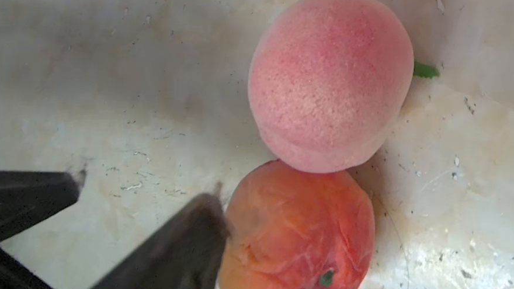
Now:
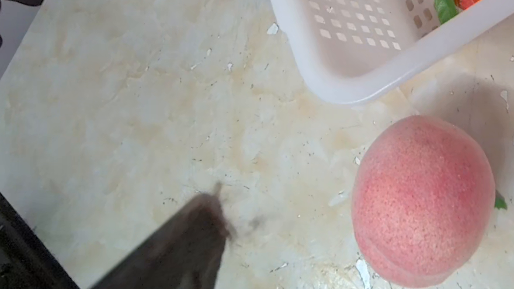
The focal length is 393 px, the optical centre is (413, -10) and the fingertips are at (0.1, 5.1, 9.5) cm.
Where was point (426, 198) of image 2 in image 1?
[313, 61]
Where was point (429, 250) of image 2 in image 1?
[325, 116]
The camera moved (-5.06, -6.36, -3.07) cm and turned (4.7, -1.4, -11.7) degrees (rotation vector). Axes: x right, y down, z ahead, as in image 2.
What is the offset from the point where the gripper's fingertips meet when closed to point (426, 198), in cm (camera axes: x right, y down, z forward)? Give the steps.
In image 1: (313, 61)
Lens distortion: small, but non-square pixels can throw off triangulation
Depth ≈ 19.5 cm
Right of the camera ≈ 0.7 cm
Down from the camera ≈ 9.6 cm
From the fingertips = (right, down, depth) - fingertips = (0.7, 9.6, 19.5) - (0.1, 5.1, 9.5) = (0.6, 4.5, 10.0) cm
Is that point where the fingertips would close? no
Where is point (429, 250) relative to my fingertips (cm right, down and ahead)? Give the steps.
In image 1: (325, 116)
Lens distortion: small
Without the rotation = (325, 116) rotated by (-4.7, 1.4, 11.7) degrees = (305, 131)
Disparity in x = 305 - 429 = -124 px
Pixels from centre = 305 - 413 = -108 px
Depth = (focal length × move right - pixels from centre × move ahead) / disparity = (393 × (-5.06) - (-108) × (-3.07)) / (-124) = (-1988.58 - 331.56) / (-124) = -2320.14 / (-124) = 18.7 cm
Right of the camera ≈ 0.8 cm
Down from the camera ≈ 11.5 cm
From the fingertips = (right, down, depth) - fingertips = (0.8, 11.5, 18.7) - (0.1, 5.1, 9.5) = (0.7, 6.4, 9.2) cm
Is that point where the fingertips would close? no
